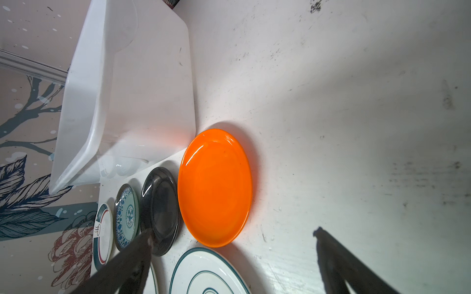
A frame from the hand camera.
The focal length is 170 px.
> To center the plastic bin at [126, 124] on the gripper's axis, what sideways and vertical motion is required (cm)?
You'd move 12.3 centimetres left and 2.2 centimetres up.
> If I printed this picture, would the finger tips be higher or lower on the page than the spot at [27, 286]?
In the picture, the finger tips appear higher than the spot at [27, 286].
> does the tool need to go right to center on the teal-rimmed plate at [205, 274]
no
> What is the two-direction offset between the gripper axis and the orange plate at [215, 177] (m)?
It's 0.027 metres left and 0.066 metres down.
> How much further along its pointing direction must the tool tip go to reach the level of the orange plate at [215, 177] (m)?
Close to 0.141 metres.
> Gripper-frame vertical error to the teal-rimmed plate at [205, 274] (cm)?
Go 17.7 centimetres down.
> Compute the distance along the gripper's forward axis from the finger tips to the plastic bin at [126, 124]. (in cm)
Looks like 12.0 centimetres.
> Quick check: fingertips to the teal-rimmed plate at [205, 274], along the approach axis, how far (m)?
Close to 0.073 metres.
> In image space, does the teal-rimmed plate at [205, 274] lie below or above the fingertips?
The teal-rimmed plate at [205, 274] appears below the fingertips in the frame.
